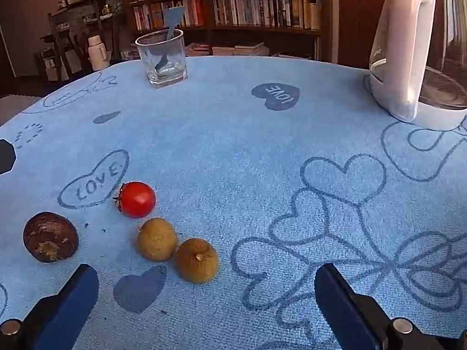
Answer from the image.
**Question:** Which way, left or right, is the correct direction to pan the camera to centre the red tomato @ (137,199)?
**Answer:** Left

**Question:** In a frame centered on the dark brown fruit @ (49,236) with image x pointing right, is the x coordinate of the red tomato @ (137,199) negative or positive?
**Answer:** Positive

